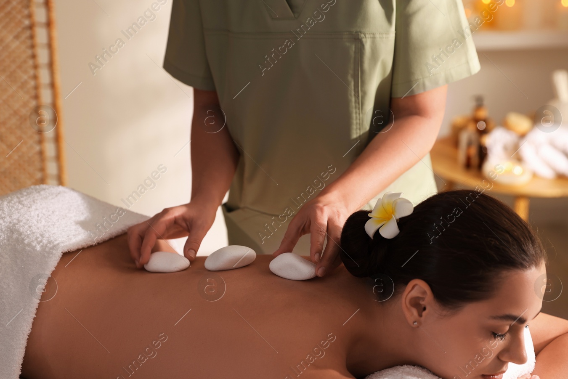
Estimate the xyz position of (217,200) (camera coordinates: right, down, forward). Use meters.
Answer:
(-0.15, 0.03, 1.26)

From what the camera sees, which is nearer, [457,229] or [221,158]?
[457,229]

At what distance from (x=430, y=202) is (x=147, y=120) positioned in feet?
6.42

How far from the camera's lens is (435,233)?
2.92 feet

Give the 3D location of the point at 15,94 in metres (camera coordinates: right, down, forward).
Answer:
(-1.09, -0.39, 2.35)

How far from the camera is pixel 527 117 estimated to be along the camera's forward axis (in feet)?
8.46

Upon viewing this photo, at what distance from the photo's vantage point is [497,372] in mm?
877

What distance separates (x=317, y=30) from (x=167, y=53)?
1.34ft

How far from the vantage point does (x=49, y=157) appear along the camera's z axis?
2487 mm

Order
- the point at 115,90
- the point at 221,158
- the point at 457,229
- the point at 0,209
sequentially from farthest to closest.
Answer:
1. the point at 115,90
2. the point at 221,158
3. the point at 0,209
4. the point at 457,229

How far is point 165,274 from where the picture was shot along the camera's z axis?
1.06 metres

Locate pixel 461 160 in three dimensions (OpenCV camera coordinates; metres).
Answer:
(0.76, -0.12, 2.43)

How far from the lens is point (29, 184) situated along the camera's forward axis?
2.40m

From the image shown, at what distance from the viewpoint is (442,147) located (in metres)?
2.61

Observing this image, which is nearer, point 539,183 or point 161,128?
point 539,183

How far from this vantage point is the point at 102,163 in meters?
2.67

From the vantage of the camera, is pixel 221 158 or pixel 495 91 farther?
pixel 495 91

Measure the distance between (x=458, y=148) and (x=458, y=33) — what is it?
1513 millimetres

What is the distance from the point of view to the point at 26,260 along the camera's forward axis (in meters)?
1.02

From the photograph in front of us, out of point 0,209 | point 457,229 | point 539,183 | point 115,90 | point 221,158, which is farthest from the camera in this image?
point 115,90

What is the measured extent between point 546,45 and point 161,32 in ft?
5.84

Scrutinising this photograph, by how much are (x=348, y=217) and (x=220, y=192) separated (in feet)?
1.20

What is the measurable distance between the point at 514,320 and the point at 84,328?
71 cm
